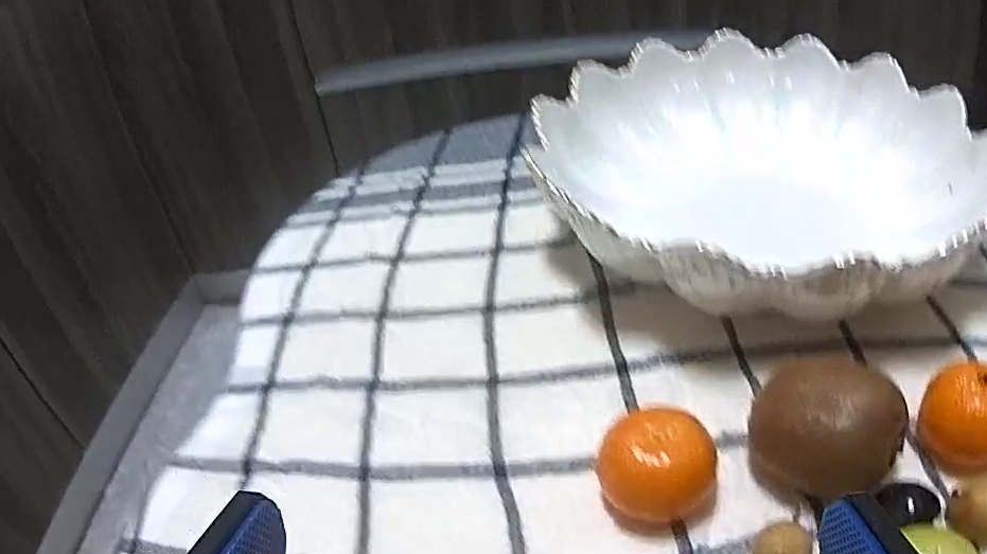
Scanning the image column by column from left to right, which do you reach first, the tangerine at (656, 464) or the kiwi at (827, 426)?
The tangerine
If the arms must not cross, with one working from the image's left and the other from its right, which object goes to the right arm, the kiwi or the tangerine at (656, 464)?
The kiwi
If the camera panned right, would the scalloped white bowl at (745, 177)'s distance from the centre of the view grow?
No
